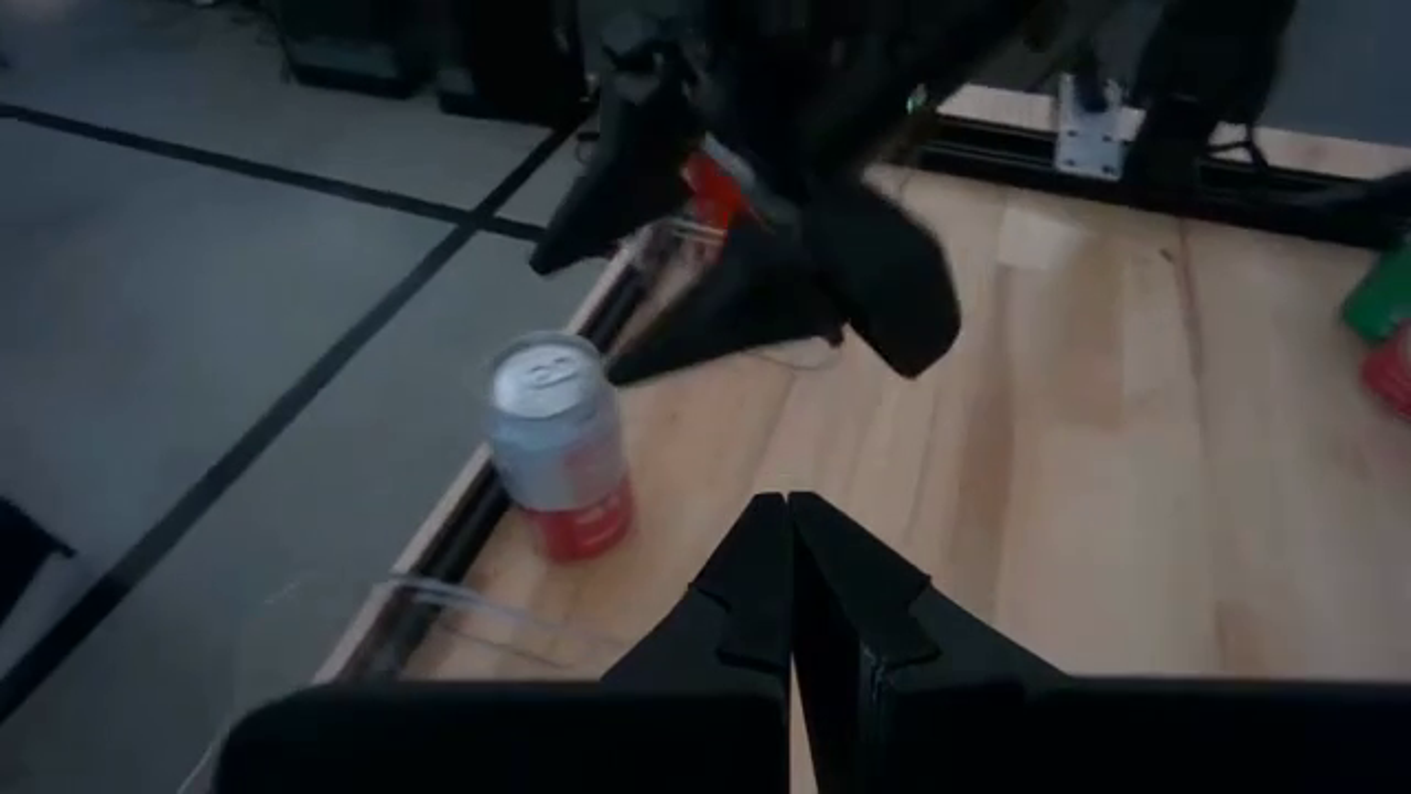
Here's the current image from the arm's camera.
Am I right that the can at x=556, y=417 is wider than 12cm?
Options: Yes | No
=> No
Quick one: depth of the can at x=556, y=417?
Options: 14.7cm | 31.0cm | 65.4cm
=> 31.0cm
